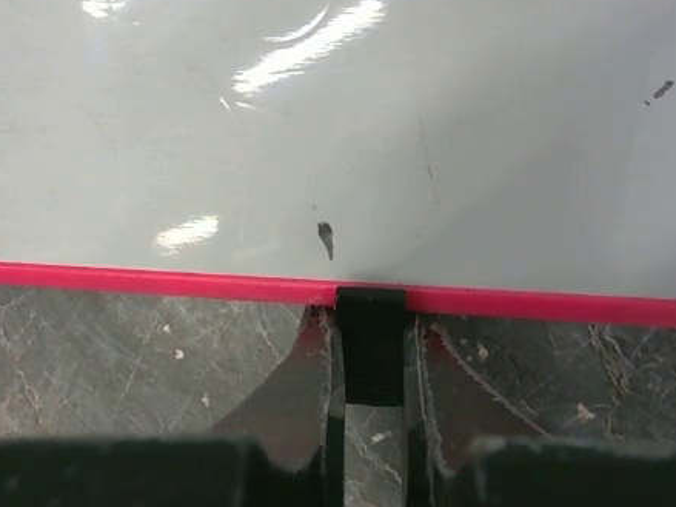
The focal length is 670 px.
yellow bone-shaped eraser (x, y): No yellow bone-shaped eraser in view
